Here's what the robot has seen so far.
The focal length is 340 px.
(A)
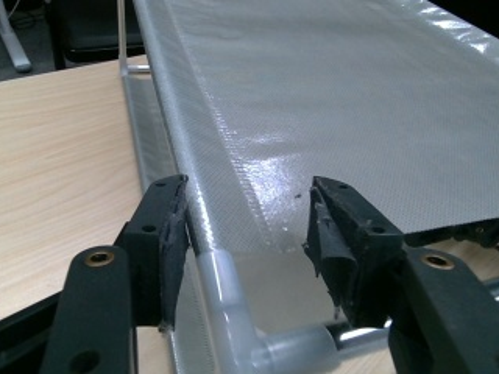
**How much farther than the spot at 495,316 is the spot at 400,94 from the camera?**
212 mm

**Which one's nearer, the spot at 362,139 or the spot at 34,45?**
The spot at 362,139

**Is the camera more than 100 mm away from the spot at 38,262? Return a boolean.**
True

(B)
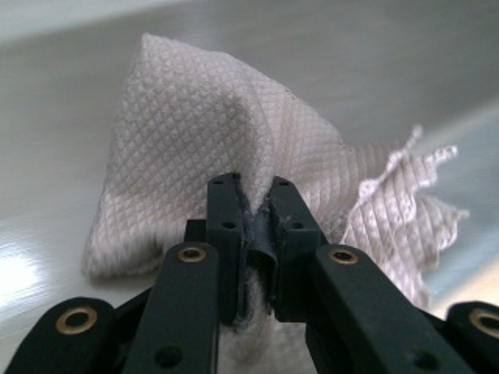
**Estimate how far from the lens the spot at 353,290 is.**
63 mm

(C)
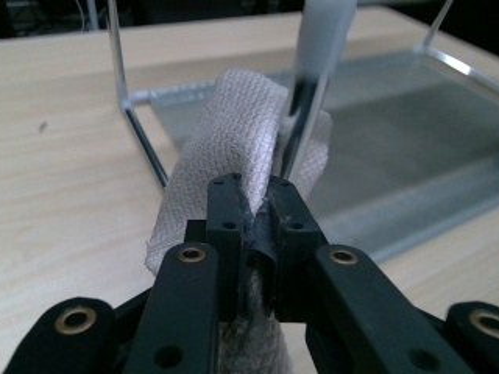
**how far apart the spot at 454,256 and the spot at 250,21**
485 mm

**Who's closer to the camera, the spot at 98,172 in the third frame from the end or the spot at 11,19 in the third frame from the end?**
The spot at 98,172 in the third frame from the end

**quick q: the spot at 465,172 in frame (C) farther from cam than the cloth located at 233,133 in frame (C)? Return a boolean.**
True

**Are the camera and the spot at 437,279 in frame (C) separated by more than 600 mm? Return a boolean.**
False

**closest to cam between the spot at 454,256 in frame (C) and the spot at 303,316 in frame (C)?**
The spot at 303,316 in frame (C)

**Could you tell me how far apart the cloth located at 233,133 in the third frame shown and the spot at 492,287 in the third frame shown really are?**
244 mm

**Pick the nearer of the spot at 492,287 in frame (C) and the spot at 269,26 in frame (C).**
The spot at 492,287 in frame (C)

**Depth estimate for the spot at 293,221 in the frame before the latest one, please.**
81 mm

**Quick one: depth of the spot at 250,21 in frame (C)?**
584 mm

